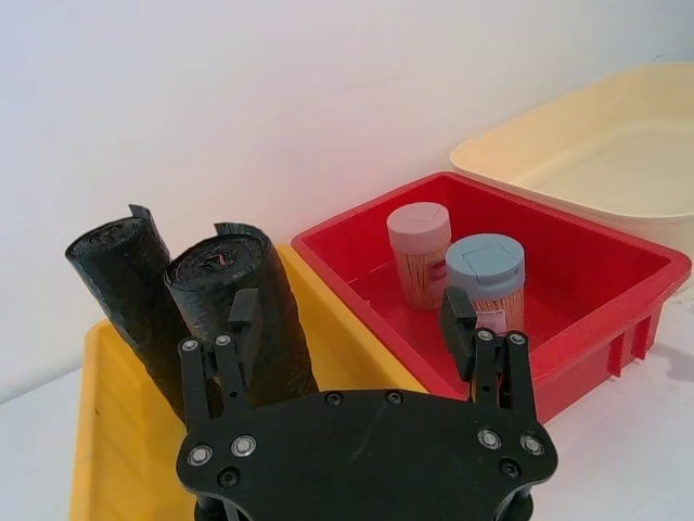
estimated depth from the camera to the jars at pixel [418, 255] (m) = 0.34
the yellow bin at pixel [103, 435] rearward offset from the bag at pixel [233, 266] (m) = 0.08
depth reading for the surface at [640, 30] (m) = 0.61
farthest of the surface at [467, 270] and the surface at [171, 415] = surface at [171, 415]
